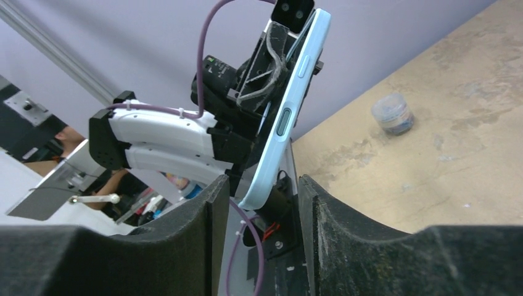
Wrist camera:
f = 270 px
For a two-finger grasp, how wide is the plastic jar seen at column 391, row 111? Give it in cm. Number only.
5.7

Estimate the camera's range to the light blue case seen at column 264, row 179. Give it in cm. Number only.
15.2

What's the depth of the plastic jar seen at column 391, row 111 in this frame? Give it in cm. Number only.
45.7

